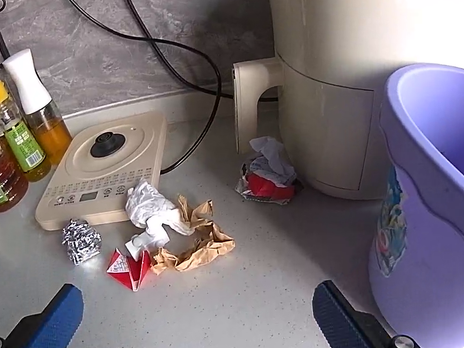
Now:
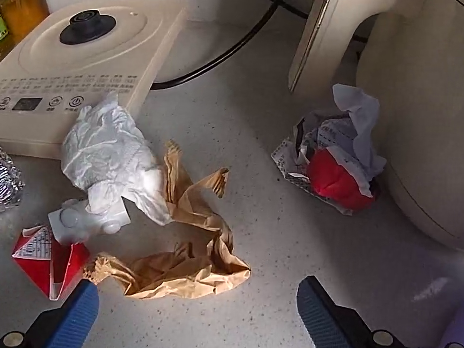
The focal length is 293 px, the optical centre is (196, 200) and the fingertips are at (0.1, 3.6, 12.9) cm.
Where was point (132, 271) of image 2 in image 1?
[176, 255]
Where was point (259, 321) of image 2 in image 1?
[249, 267]
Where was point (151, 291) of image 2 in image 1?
[188, 261]
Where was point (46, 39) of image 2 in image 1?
[81, 156]
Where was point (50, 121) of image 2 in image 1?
[110, 201]
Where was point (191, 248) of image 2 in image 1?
[202, 239]
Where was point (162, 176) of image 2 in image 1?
[179, 212]
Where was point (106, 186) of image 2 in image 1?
[154, 218]
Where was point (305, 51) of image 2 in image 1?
[236, 125]
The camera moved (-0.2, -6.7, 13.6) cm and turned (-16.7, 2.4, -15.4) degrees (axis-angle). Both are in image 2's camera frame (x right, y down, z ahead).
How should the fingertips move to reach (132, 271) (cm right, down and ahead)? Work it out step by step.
In image 1: (176, 255)
Lens distortion: small
Corrected for the turn = (176, 255) rotated by (16.7, -2.4, 15.4) degrees = (162, 161)
Shift in y = 161 - 271 = -110 px
Pixels from centre = 161 - 200 = -39 px
Depth = (focal length × move down - pixels from centre × move ahead) / shift = (293 × (-6.7) - (-39) × 13.6) / (-110) = (-1963.1 - (-530.4)) / (-110) = -1432.7 / (-110) = 13.0 cm
Right of the camera ≈ -3.0 cm
Down from the camera ≈ 3.3 cm
Offset = (right, down, depth) - fingertips = (-3.0, 3.3, 13.0) - (0.1, 3.6, 12.9) = (-3.1, -0.3, 0.1) cm
Would the fingertips close on that exact spot? maybe
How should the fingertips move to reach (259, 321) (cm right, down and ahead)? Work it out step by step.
In image 1: (249, 267)
Lens distortion: noticeable, but triangulation still works here
Corrected for the turn = (249, 267) rotated by (16.7, -2.4, 15.4) degrees = (227, 191)
Shift in y = 191 - 321 = -130 px
Pixels from centre = 191 - 200 = -9 px
Depth = (focal length × move down - pixels from centre × move ahead) / shift = (293 × (-6.7) - (-9) × 13.6) / (-130) = (-1963.1 - (-122.4)) / (-130) = -1840.7 / (-130) = 14.2 cm
Right of the camera ≈ 3.3 cm
Down from the camera ≈ 6.3 cm
Offset = (right, down, depth) - fingertips = (3.3, 6.3, 14.2) - (0.1, 3.6, 12.9) = (3.2, 2.7, 1.3) cm
Would the fingertips close on that exact spot? no
